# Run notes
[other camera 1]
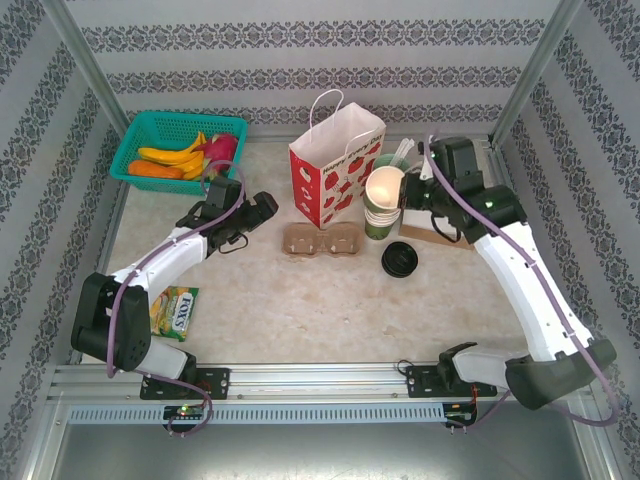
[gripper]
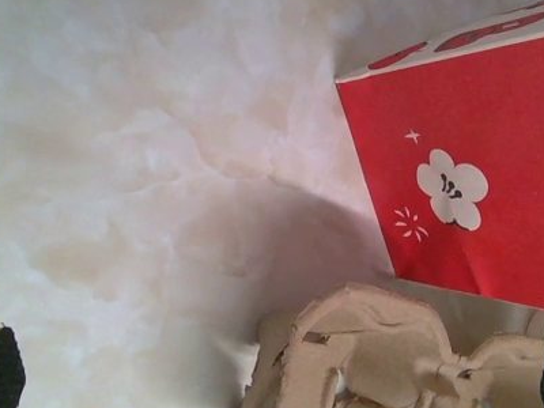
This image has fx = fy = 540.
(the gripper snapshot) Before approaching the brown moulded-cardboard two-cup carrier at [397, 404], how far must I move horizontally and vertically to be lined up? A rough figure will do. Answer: right by 5 cm / down by 14 cm
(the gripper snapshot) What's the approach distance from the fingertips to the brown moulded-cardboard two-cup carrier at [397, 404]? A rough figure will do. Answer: 10 cm
